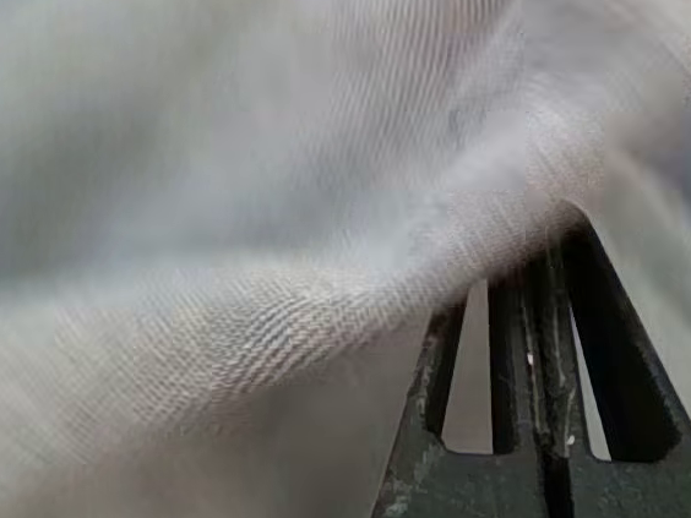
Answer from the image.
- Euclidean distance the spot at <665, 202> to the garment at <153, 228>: 127 mm
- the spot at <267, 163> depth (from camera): 193 mm
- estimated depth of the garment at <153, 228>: 198 mm
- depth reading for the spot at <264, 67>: 202 mm
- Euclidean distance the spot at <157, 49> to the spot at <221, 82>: 19 mm
